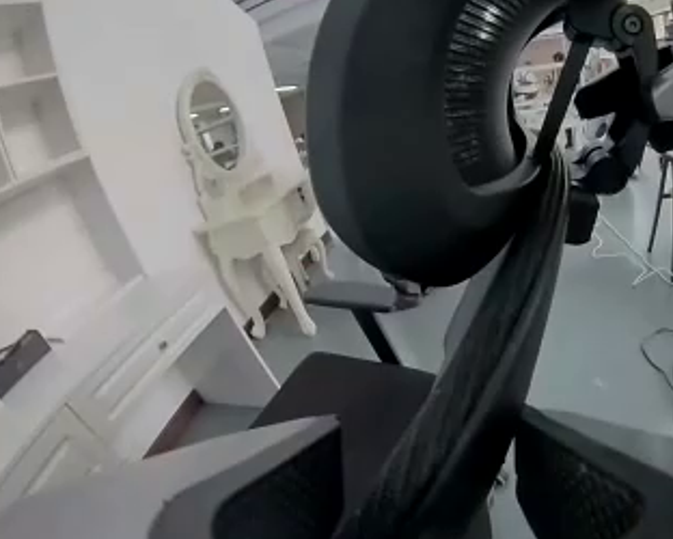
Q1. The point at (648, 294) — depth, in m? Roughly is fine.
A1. About 1.06 meters

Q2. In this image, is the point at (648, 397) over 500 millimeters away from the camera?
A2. Yes

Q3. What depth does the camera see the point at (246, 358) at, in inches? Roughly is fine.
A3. About 52 inches

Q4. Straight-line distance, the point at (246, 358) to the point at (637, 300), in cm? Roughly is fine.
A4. About 173 centimeters

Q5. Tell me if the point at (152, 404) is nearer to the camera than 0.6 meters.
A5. No

